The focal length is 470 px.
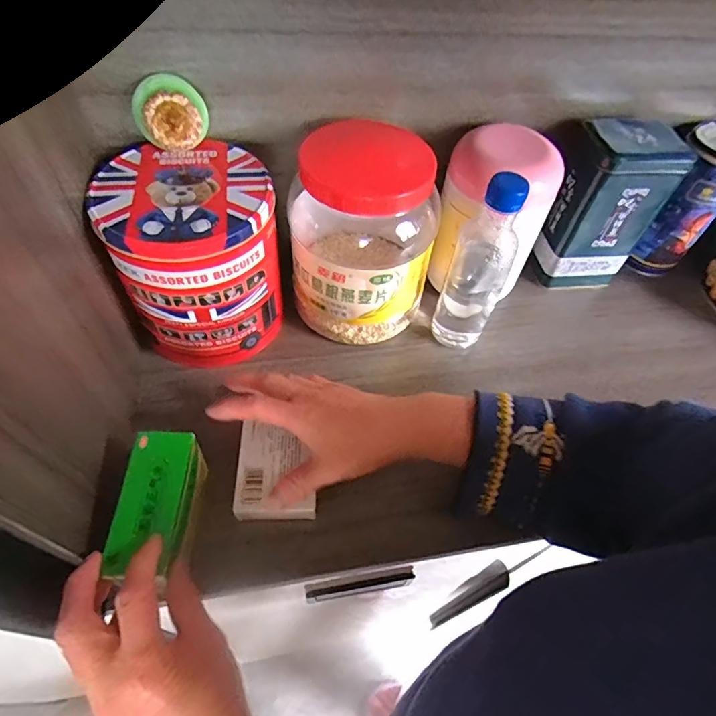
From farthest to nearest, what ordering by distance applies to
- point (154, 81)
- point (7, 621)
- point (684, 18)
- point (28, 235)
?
point (684, 18) > point (154, 81) > point (28, 235) > point (7, 621)

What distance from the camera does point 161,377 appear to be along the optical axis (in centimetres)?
46.9

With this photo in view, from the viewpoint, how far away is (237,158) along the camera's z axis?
0.421m

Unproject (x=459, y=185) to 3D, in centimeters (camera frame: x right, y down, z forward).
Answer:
(9.6, -16.4, 44.4)

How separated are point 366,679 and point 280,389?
1022 millimetres

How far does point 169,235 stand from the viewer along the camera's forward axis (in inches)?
14.15

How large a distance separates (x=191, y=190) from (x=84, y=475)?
23.7 cm

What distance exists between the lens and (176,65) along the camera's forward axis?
1.264 ft

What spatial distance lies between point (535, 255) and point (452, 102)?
0.219 m

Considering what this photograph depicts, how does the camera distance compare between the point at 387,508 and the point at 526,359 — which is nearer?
the point at 387,508

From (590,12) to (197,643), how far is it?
22.55 inches

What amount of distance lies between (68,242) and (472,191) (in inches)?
13.40

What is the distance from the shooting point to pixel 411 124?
0.461m

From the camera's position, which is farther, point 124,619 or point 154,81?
point 154,81

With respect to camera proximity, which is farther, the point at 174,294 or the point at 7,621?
the point at 174,294

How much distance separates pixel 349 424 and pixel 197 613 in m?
0.161

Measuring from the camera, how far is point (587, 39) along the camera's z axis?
16.77 inches

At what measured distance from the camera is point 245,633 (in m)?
1.090

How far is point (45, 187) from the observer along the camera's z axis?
1.042 feet

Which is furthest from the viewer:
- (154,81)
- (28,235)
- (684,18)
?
(684,18)

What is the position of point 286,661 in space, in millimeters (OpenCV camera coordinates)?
(-167, 705, 1085)

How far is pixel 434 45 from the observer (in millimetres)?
404

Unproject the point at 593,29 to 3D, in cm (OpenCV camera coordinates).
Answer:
(21.1, -29.4, 41.9)
